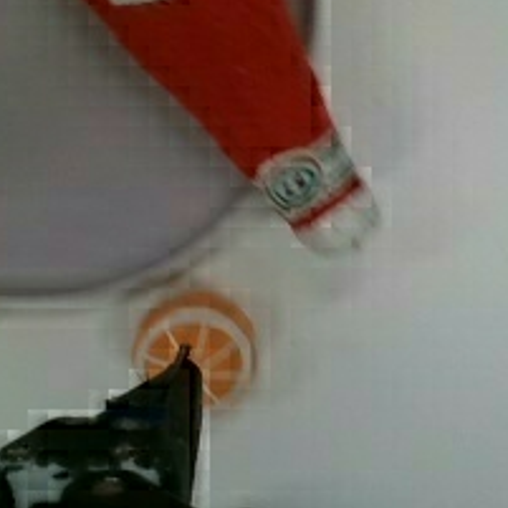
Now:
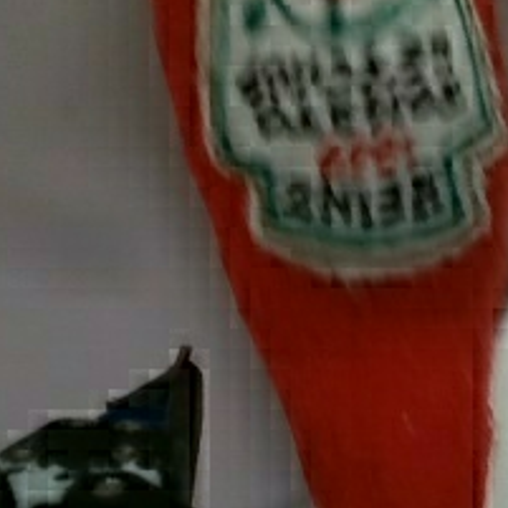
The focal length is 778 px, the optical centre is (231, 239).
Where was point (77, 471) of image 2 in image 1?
on the gripper
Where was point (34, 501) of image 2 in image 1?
on the gripper
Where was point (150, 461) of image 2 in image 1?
on the gripper
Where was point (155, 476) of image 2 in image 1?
on the gripper
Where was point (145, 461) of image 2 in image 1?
on the gripper
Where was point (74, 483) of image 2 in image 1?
on the gripper
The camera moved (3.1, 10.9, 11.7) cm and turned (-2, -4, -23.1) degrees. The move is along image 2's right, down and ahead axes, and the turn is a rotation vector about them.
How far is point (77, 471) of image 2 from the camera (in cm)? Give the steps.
In image 1: it moves with the camera, so can't triangulate
Estimated depth ≈ 10.7 cm
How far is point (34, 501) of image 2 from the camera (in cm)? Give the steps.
In image 1: it moves with the camera, so can't triangulate
Estimated depth ≈ 10.6 cm
